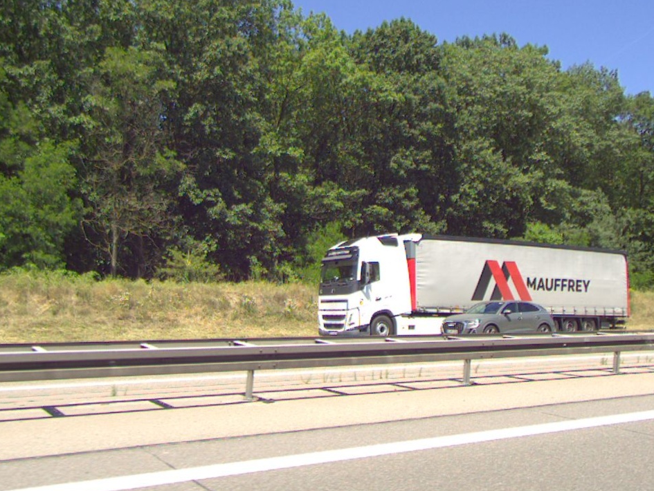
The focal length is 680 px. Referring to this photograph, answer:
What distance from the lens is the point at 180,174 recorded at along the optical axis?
143 ft

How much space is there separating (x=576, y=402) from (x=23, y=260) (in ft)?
97.2

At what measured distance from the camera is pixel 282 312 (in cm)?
3307

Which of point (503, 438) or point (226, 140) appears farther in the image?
point (226, 140)

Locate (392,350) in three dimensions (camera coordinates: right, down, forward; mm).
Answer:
(914, 1451, 9811)

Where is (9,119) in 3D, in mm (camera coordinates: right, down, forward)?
(-16337, -6242, 34094)

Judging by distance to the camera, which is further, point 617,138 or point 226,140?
point 617,138

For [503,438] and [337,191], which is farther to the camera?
[337,191]

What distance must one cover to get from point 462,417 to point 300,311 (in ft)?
86.3

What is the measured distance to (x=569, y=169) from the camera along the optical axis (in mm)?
76569

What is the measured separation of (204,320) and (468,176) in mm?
35682

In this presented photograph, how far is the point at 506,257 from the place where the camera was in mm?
29437

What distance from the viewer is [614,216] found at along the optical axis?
69.2 metres

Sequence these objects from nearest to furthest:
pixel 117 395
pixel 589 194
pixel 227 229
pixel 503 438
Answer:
pixel 503 438 → pixel 117 395 → pixel 227 229 → pixel 589 194

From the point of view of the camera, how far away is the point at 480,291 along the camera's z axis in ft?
92.8

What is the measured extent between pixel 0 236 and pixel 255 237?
1852cm

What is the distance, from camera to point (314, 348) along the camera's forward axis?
9121mm

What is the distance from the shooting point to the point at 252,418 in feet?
23.5

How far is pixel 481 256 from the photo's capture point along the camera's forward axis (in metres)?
28.5

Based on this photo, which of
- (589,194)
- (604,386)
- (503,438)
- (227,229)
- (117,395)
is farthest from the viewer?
(589,194)

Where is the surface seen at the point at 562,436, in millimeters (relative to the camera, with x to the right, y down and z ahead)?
(2284, 1803, 6804)

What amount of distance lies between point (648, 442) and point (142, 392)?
5822mm

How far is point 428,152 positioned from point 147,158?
22.8m
